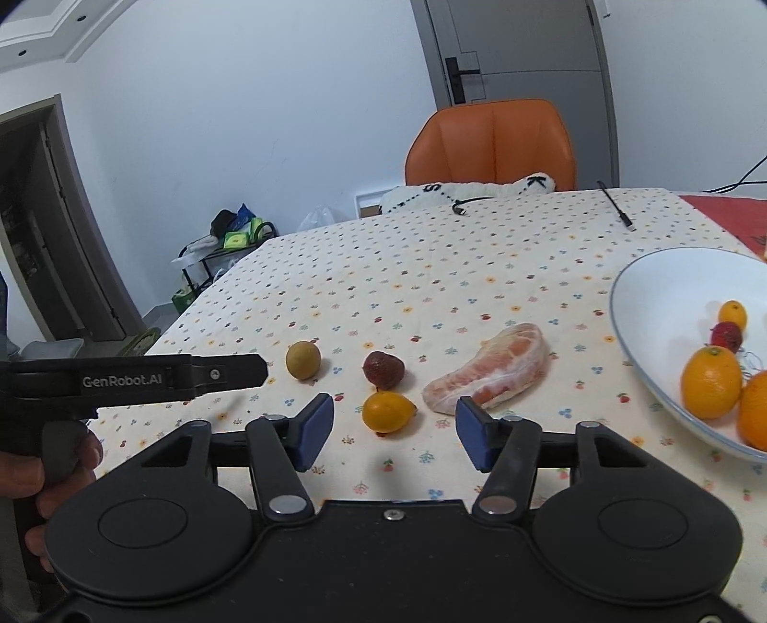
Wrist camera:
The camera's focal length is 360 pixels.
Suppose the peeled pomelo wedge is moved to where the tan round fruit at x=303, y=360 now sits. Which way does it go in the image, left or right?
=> Left.
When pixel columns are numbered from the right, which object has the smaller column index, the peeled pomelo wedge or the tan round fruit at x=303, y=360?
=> The peeled pomelo wedge.
